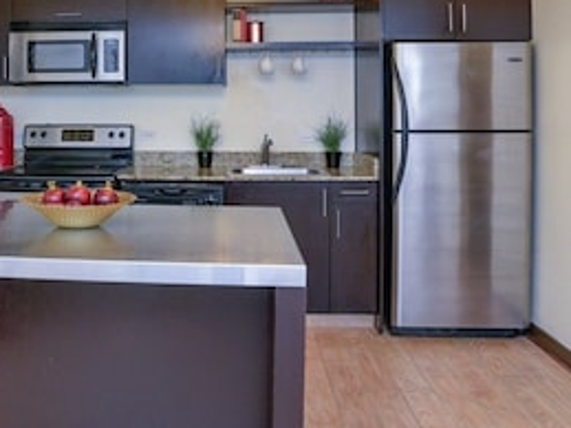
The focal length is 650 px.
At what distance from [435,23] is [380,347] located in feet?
5.83

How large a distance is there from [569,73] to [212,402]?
2.46 m

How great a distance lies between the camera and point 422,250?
12.4 feet

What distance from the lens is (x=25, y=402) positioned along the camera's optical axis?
196cm

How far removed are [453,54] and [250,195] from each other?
134cm

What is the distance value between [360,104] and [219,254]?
278cm

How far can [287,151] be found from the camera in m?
4.32

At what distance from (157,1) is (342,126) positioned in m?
1.45

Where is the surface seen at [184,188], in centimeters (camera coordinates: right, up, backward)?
(-58, 15, -365)

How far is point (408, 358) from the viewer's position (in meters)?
3.58

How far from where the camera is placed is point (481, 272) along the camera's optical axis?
3.84 metres

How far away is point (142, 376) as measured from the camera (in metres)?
1.98

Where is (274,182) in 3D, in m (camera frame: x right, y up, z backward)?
(-0.08, 0.20, -3.74)

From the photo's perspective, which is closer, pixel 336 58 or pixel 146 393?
pixel 146 393

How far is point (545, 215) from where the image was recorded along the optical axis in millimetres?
3772

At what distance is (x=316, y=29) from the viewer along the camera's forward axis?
4224mm

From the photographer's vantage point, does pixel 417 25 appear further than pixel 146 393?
Yes

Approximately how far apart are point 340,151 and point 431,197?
0.77 m

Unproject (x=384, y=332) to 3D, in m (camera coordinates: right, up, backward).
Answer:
(0.52, -0.62, -3.93)

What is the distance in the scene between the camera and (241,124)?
14.0 feet
